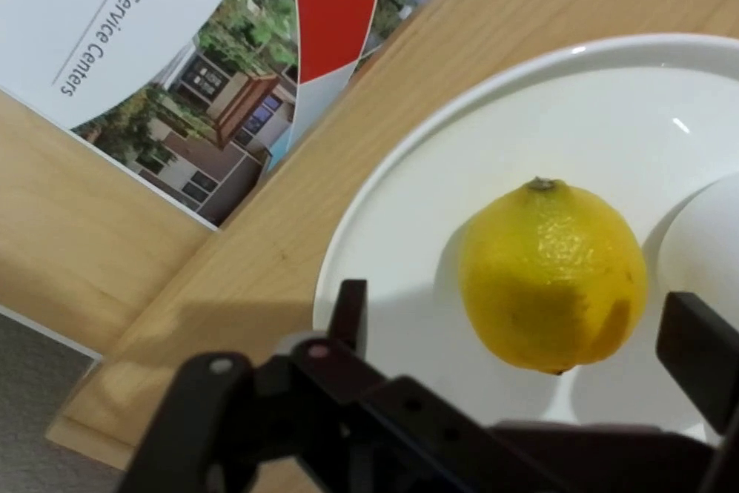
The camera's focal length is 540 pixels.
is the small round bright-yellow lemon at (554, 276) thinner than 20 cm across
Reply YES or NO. YES
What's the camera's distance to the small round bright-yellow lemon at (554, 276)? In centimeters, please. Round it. About 19 cm.
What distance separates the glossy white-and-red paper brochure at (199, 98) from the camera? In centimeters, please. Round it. 24 cm.
